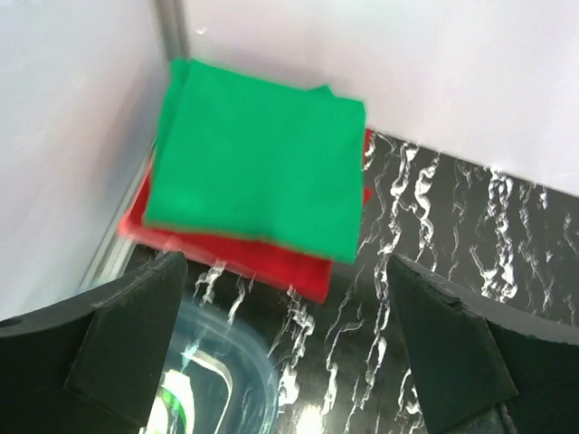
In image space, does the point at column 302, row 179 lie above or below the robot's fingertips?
above

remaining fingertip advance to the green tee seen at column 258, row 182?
18.6 cm

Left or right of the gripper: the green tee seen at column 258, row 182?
left

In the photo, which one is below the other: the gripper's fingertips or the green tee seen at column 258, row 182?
the gripper's fingertips

